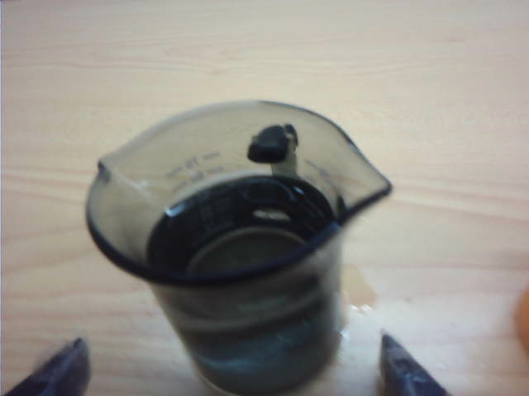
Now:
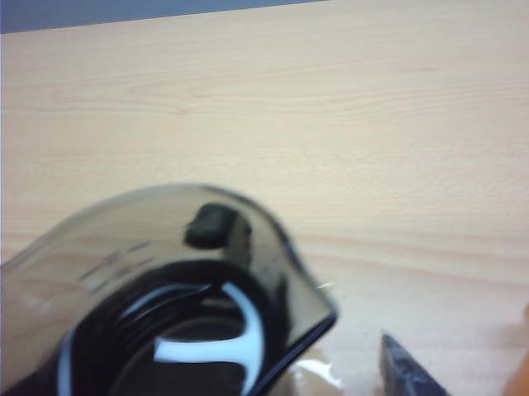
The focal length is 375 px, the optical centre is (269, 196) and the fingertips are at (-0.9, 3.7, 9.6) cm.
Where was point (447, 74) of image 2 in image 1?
[473, 45]
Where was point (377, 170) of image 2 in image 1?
[405, 126]
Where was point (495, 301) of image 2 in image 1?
[511, 234]
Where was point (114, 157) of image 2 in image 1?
[155, 108]
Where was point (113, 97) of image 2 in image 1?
[152, 58]
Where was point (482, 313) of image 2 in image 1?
[499, 242]
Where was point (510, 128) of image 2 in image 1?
out of view
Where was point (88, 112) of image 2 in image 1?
[128, 70]
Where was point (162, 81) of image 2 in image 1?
[196, 44]
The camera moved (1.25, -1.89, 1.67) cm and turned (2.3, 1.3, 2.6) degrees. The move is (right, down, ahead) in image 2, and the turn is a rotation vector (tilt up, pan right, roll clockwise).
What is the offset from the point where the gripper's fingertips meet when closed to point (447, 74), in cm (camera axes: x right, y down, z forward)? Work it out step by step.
Match in image 1: (473, 45)
Lens distortion: small
Corrected for the turn = (473, 45) rotated by (-2.3, -1.3, -2.6) degrees = (453, 55)
Shift in y = 55 - 74 = -19 px
Pixels from centre = 55 - 196 = -141 px
Depth = (focal length * move down - pixels from centre * move ahead) / shift = (375 * (-1.89) - (-141) * 1.67) / (-19) = (-708.75 - (-235.47)) / (-19) = -473.28 / (-19) = 24.9 cm
Right of the camera = (x - centre x) * depth / focal length = (447 - 269) * 24.9 / 375 = 11.8 cm
Down from the camera = (y - centre y) * depth / focal length = (74 - 196) * 24.9 / 375 = -8.1 cm
From the fingertips = (right, down, depth) - fingertips = (11.8, -8.1, 24.9) - (-0.9, 3.7, 9.6) = (12.7, -11.8, 15.3) cm
Would closing now pinch that exact spot? no
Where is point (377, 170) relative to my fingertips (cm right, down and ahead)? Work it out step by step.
Match in image 1: (405, 126)
Lens distortion: small
Corrected for the turn = (405, 126) rotated by (-2.3, -1.3, -2.6) degrees = (392, 136)
Shift in y = 136 - 170 = -34 px
Pixels from centre = 136 - 196 = -60 px
Depth = (focal length * move down - pixels from centre * move ahead) / shift = (375 * (-1.89) - (-60) * 1.67) / (-34) = (-708.75 - (-100.2)) / (-34) = -608.55 / (-34) = 17.9 cm
Right of the camera = (x - centre x) * depth / focal length = (377 - 269) * 17.9 / 375 = 5.2 cm
Down from the camera = (y - centre y) * depth / focal length = (170 - 196) * 17.9 / 375 = -1.2 cm
From the fingertips = (right, down, depth) - fingertips = (5.2, -1.2, 17.9) - (-0.9, 3.7, 9.6) = (6.1, -4.9, 8.3) cm
Would closing now pinch that exact spot? no
